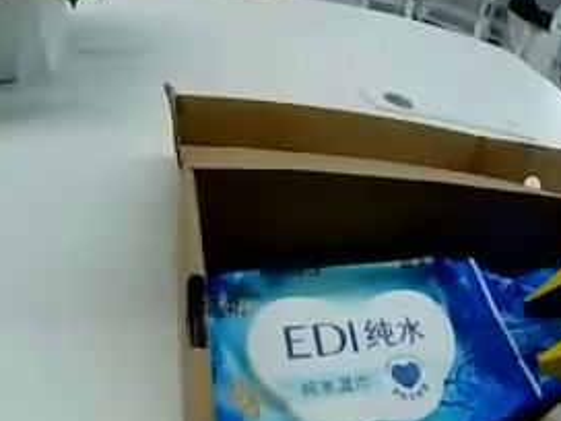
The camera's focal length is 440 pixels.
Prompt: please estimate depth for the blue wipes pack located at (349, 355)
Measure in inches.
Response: I'd say 7.8 in.

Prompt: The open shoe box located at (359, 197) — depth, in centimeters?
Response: I'd estimate 21.4 cm.

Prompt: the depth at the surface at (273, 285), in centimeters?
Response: The surface at (273, 285) sits about 21.9 cm away.

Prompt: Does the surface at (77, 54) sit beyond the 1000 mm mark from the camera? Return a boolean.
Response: false

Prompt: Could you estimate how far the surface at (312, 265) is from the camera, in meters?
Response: About 0.229 m.

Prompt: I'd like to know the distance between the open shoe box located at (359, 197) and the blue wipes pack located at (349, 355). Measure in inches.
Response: approx 3.0 in

